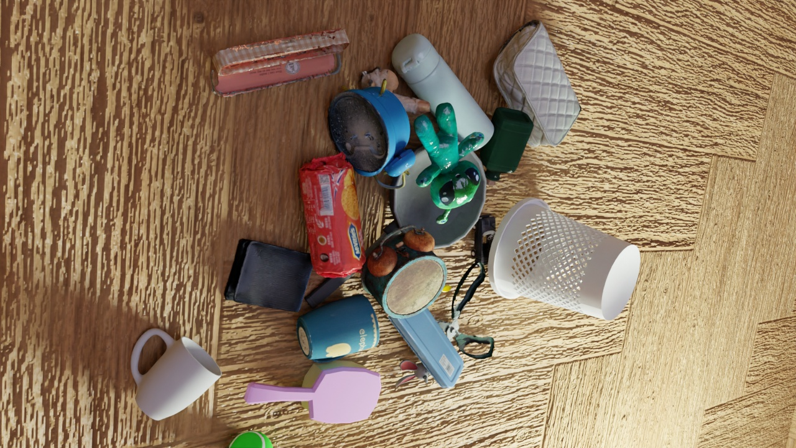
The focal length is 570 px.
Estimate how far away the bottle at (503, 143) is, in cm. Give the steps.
Opposite edges: (518, 110), (491, 180)
Real size across the view ≈ 12.8 cm
Apparent size = sqrt((518 - 491)^2 + (180 - 110)^2) = 75 px
Depth = focal length * real size / apparent size = 570 * 12.8 / 75 = 97.3 cm
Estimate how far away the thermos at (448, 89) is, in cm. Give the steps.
Opposite edges: (400, 40), (484, 145)
Real size across the view ≈ 20.9 cm
Apparent size = sqrt((484 - 400)^2 + (145 - 40)^2) = 134 px
Depth = focal length * real size / apparent size = 570 * 20.9 / 134 = 88.9 cm
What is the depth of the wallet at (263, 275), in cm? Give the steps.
Opposite edges: (231, 267), (307, 285)
Real size across the view ≈ 10.9 cm
Apparent size = sqrt((307 - 231)^2 + (285 - 267)^2) = 78 px
Depth = focal length * real size / apparent size = 570 * 10.9 / 78 = 79.7 cm
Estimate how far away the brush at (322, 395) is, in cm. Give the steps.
Opposite edges: (245, 392), (380, 392)
Real size across the view ≈ 20.4 cm
Apparent size = 380 - 245 = 135 px
Depth = focal length * real size / apparent size = 570 * 20.4 / 135 = 86.1 cm
